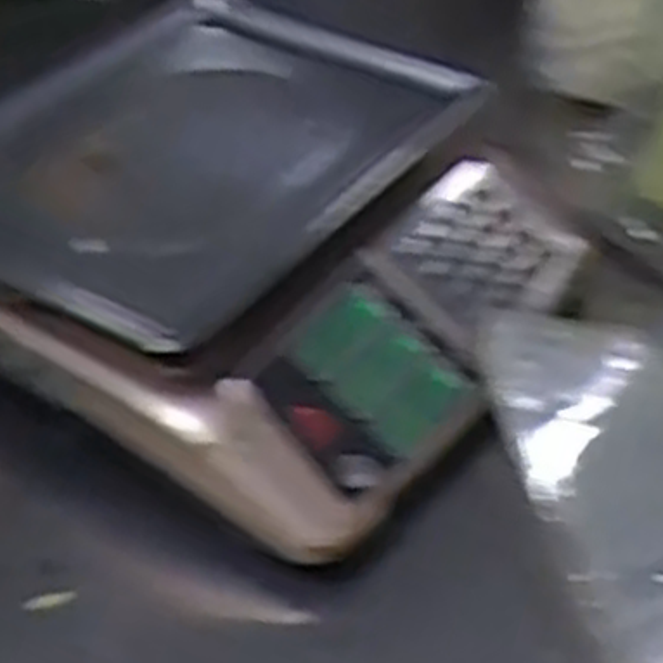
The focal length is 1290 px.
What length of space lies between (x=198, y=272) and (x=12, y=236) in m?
0.098

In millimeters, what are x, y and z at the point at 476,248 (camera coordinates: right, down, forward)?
(89, -51, 785)

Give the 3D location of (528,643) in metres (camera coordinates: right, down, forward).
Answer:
(0.098, 0.154, 0.640)

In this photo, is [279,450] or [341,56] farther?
[341,56]

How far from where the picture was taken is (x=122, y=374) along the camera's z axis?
0.675 m

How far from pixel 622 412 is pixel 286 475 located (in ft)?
0.696

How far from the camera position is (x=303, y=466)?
0.659 metres

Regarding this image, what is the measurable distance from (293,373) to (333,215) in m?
0.120

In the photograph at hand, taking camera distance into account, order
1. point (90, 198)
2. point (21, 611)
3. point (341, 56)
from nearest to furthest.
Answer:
point (21, 611)
point (90, 198)
point (341, 56)

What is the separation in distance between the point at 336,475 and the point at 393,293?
4.82 inches

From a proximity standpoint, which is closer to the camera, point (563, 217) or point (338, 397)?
point (338, 397)

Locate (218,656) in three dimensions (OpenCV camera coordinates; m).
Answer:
(-0.055, 0.160, 0.643)

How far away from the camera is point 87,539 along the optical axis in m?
0.738

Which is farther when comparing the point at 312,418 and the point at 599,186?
the point at 599,186

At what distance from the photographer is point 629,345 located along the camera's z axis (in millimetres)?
803

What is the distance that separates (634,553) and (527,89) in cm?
42.3

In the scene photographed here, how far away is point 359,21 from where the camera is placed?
1391 mm

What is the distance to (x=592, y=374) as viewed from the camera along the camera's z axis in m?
0.773

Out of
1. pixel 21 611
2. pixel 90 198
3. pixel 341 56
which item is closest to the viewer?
pixel 21 611

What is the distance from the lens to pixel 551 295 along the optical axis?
0.817 meters

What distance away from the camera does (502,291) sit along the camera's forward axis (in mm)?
777

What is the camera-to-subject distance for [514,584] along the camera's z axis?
0.661 meters

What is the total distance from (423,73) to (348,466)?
280 mm
